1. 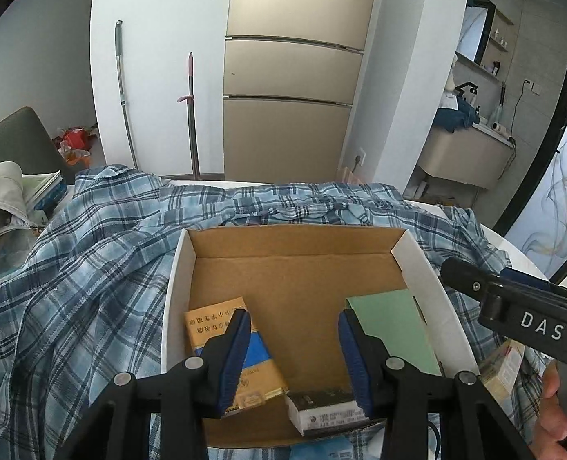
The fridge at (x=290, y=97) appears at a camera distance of eighty-nine centimetres.
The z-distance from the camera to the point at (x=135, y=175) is thirty-two centimetres.
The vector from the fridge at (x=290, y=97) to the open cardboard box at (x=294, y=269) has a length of eighty-five centimetres.
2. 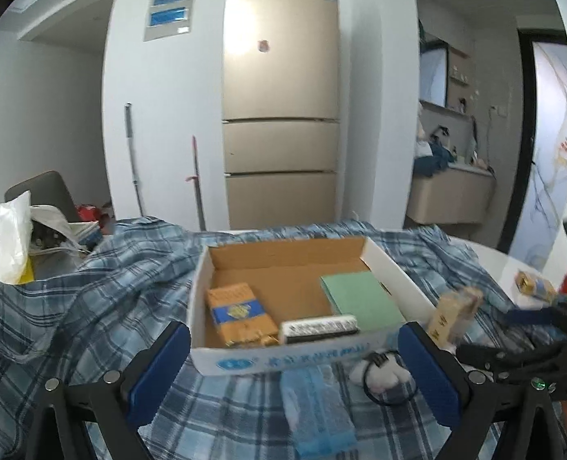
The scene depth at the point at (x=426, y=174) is one hundred twenty-seven centimetres.
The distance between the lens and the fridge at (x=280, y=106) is one hundred one centimetres.
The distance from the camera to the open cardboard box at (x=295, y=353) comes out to eighteen centimetres.
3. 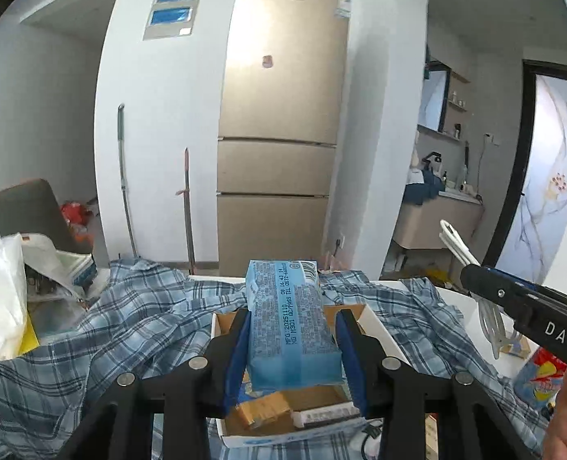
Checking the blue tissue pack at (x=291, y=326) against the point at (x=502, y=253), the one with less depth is the blue tissue pack at (x=291, y=326).
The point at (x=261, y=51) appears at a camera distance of eighty-six centimetres.
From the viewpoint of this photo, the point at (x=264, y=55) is eighty-seven centimetres away.
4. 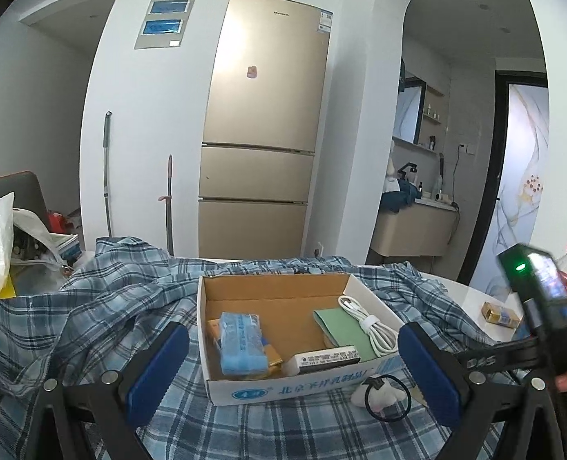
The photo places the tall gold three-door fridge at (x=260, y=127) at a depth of one hundred five centimetres.
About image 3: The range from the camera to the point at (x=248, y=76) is ninety centimetres.
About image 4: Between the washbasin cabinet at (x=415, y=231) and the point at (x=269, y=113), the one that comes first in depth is the point at (x=269, y=113).
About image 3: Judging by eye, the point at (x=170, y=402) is five centimetres from the camera.
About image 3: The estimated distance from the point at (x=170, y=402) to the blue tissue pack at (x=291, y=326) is seven centimetres.
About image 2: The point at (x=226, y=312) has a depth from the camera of twenty-four centimetres.
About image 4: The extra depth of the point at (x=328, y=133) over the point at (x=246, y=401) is one hundred forty centimetres.
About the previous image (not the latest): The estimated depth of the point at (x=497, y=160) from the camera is one hundred forty centimetres.
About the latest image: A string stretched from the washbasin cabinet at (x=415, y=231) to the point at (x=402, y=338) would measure one hundred sixty-seven centimetres.
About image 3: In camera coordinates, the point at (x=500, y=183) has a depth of one hundred thirty-nine centimetres.
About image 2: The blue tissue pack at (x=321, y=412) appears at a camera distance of fourteen centimetres.
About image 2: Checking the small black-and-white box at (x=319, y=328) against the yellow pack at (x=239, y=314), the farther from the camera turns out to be the yellow pack.
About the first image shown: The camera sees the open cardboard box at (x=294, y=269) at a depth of twenty-five centimetres.
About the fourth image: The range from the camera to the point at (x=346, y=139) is one hundred thirty-seven centimetres.
